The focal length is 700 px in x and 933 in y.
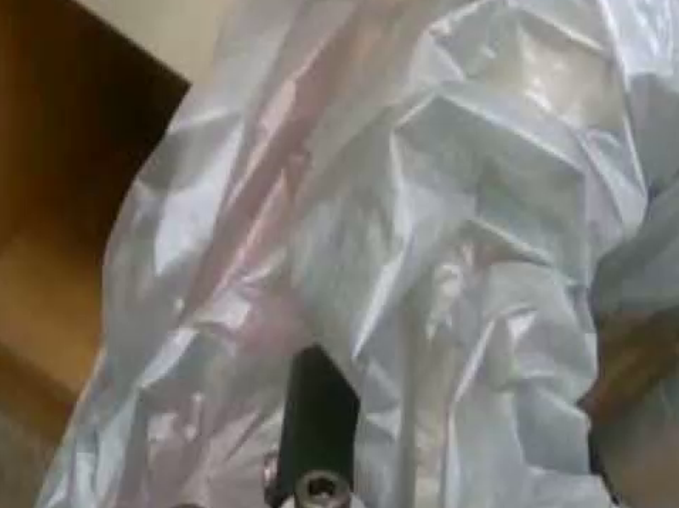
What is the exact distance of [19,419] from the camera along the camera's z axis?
51.7cm

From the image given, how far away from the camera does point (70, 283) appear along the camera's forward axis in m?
0.538

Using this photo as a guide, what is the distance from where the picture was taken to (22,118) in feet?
1.578

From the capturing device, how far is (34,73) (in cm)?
47.4

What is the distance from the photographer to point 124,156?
666 millimetres

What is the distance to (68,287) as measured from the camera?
0.537 meters

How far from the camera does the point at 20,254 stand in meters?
0.535

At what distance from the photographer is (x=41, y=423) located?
51.3 centimetres

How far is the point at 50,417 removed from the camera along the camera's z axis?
0.508 m
